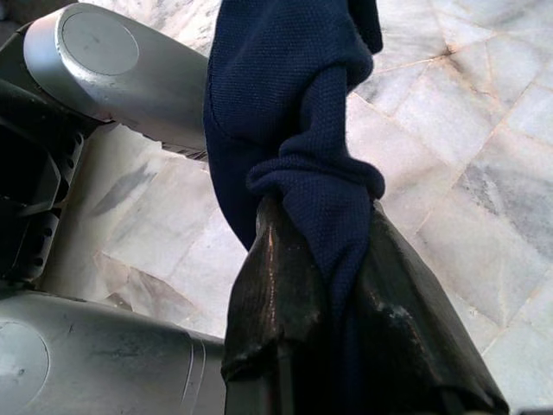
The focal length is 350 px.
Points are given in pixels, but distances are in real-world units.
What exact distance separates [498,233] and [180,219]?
0.80 m

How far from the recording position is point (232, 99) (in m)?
0.09

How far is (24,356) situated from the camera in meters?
0.19

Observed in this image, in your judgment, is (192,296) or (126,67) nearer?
(126,67)

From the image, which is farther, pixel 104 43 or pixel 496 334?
pixel 496 334

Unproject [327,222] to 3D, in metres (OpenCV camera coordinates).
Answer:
(0.009, 0.003, 0.062)

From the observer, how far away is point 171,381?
8.55 inches

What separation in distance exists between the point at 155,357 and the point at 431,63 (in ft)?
3.34

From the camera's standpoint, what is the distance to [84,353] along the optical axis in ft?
0.64

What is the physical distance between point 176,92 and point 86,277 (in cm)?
91.4

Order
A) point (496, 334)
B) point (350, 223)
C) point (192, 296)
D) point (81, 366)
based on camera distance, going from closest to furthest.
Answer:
point (350, 223)
point (81, 366)
point (496, 334)
point (192, 296)

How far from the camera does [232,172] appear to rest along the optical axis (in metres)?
0.10

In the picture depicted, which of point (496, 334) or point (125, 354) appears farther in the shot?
point (496, 334)

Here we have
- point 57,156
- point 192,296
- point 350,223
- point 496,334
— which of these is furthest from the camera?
point 192,296

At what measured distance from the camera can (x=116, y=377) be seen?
0.647 ft

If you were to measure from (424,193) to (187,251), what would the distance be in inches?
24.69

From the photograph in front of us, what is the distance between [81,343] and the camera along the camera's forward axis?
199 mm

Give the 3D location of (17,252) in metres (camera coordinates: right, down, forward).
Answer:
(-0.175, 0.033, 0.234)

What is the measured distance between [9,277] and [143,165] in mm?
921

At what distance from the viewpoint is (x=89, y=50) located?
0.790ft

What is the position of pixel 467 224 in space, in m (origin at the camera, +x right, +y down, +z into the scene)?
(0.434, 0.045, 0.795)

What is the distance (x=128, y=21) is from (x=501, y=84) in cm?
94.7

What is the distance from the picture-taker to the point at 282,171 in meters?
0.07
